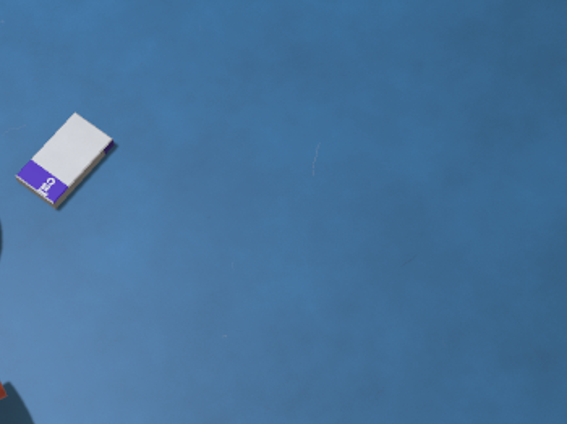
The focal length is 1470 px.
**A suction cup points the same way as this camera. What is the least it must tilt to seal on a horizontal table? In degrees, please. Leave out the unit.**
24

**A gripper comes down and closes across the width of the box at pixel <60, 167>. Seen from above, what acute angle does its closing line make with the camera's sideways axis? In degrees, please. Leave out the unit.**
40

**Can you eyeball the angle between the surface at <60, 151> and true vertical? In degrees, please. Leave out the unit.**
90

